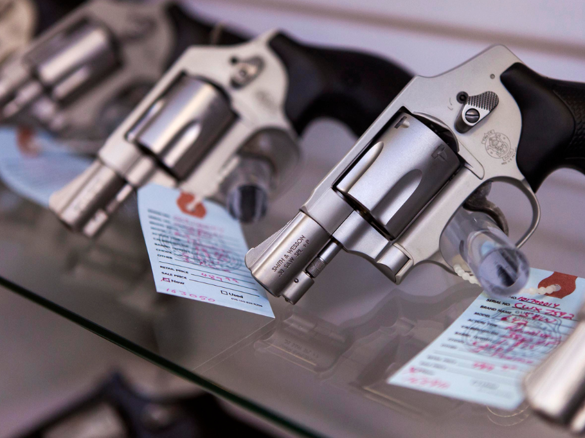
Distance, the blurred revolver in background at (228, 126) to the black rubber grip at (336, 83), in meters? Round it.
0.05 m
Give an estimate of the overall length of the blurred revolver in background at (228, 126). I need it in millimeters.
158 mm
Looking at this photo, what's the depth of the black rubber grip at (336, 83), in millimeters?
368 mm
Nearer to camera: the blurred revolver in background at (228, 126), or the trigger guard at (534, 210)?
the trigger guard
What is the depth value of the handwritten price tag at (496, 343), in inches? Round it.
11 in
